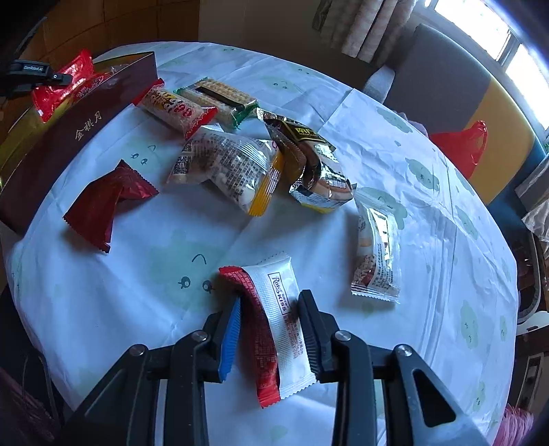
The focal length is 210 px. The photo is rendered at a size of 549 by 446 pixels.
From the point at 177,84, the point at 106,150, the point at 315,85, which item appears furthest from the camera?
the point at 315,85

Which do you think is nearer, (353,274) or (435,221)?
(353,274)

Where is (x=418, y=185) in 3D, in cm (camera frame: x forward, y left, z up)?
(20.6, -18.2, 6.6)

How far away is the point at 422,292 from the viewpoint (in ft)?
0.491

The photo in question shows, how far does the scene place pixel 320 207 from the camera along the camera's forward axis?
14.0 centimetres

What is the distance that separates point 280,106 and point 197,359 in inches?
10.21

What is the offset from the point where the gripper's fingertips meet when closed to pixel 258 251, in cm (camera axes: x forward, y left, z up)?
(1.1, 0.8, 2.8)

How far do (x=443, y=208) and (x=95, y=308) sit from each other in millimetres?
366

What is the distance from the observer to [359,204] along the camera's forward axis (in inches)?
6.50

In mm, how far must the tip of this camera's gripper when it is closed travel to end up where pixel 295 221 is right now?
59

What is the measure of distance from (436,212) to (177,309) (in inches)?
11.03

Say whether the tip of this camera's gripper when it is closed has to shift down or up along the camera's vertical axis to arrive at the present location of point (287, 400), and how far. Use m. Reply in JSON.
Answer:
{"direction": "down", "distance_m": 0.062}

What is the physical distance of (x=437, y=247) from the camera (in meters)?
0.174

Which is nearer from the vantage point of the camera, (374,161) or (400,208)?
(400,208)

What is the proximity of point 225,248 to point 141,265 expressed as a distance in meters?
0.059

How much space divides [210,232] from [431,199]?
252 mm

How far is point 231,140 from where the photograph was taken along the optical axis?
0.442 feet

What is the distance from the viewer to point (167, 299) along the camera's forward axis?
115mm

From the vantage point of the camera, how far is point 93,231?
107 millimetres

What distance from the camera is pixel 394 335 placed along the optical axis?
0.130 metres

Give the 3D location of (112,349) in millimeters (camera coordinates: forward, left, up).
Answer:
(92, 100, -70)

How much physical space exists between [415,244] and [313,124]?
0.551ft

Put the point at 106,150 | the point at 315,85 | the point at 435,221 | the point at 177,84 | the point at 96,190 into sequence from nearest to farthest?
the point at 96,190 → the point at 106,150 → the point at 435,221 → the point at 177,84 → the point at 315,85

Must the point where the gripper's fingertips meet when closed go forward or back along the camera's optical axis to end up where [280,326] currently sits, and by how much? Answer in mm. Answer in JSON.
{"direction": "back", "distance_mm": 26}

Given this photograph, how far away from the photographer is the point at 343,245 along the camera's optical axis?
0.155 m

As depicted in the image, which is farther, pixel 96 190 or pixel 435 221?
pixel 435 221

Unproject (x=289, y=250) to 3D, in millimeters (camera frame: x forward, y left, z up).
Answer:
(144, -13, -8)
